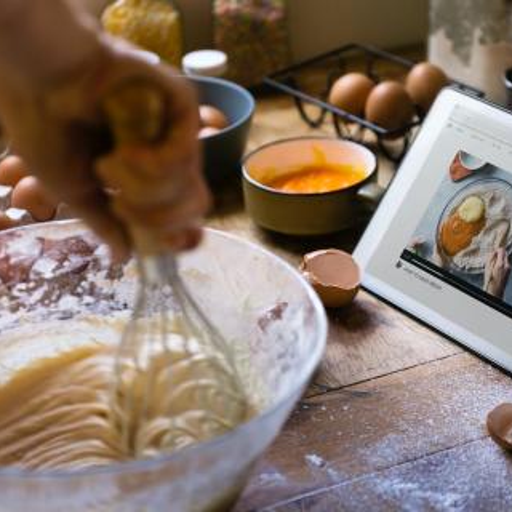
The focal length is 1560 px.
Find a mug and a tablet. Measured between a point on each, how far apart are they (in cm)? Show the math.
Mug: pixel (312, 202), depth ≈ 140.5 cm
Tablet: pixel (511, 236), depth ≈ 130.4 cm
Difference across the image ≈ 17.1 cm
Depth difference = 140.5 - 130.4 = 10.1 cm
Total distance = √(difference across the image² + depth difference²) = √(17.1² + 10.1²) = 19.9 cm
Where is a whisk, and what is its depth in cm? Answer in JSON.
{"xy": [165, 328], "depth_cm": 109.5}
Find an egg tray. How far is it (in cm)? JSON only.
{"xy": [340, 117], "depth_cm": 161.2}
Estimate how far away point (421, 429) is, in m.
1.226
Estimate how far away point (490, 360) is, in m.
1.285
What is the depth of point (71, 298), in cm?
125.6
